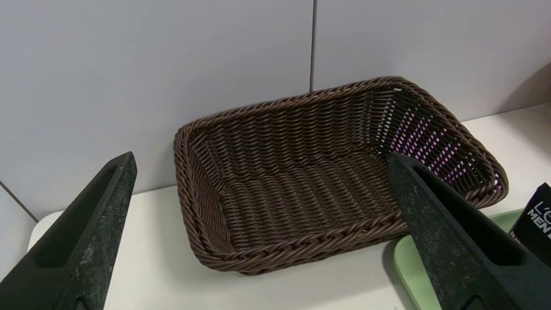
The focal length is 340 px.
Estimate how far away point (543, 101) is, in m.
0.498
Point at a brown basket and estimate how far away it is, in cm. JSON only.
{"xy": [288, 204], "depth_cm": 41.9}
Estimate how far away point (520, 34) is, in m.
0.410
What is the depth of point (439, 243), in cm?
8.8
